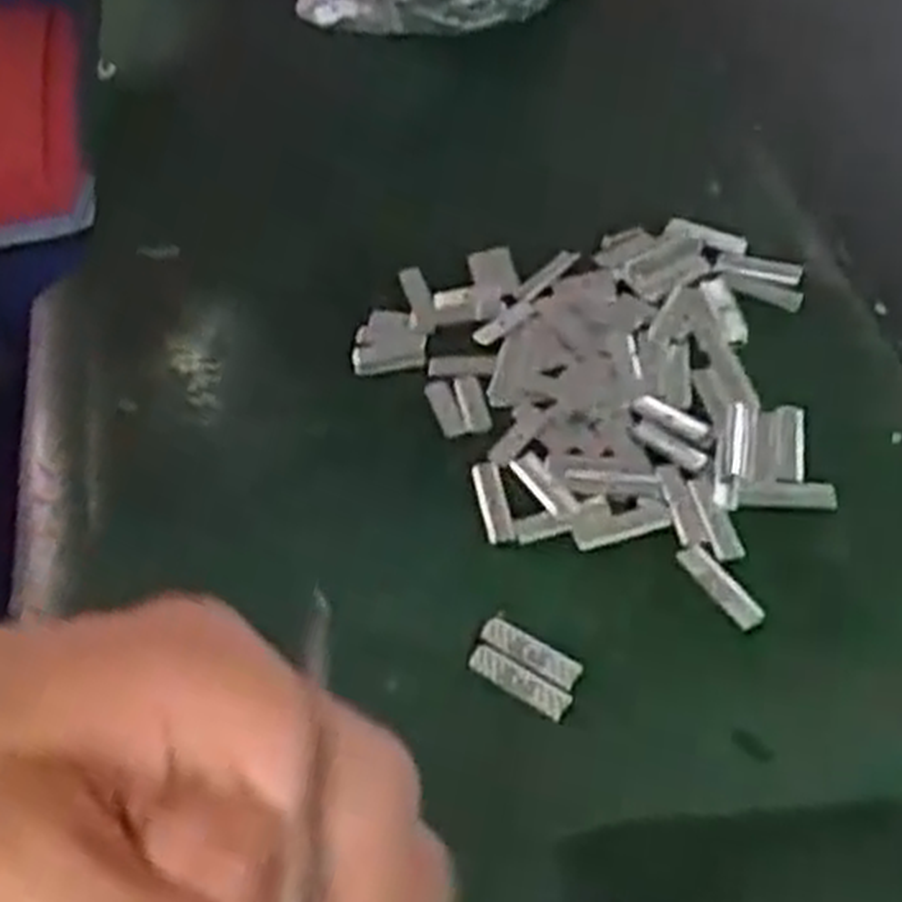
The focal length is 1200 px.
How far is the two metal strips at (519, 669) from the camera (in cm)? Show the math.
Edge pixels: (475, 642), (572, 698)
Real size ≈ 3.1 cm
Size in pixels = √((572 - 475)² + (698 - 642)²) = 112 px
Distance from the camera = focal length × real size / size in pixels = 1200 × 3.1 / 112 = 33.2 cm
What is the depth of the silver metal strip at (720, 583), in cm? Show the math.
Edge pixels: (684, 548), (758, 627)
Real size ≈ 3.1 cm
Size in pixels = √((758 - 684)² + (627 - 548)²) = 108 px
Distance from the camera = focal length × real size / size in pixels = 1200 × 3.1 / 108 = 34.4 cm
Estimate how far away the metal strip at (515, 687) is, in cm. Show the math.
Edge pixels: (470, 654), (567, 711)
Real size ≈ 3.1 cm
Size in pixels = √((567 - 470)² + (711 - 654)²) = 113 px
Distance from the camera = focal length × real size / size in pixels = 1200 × 3.1 / 113 = 32.9 cm
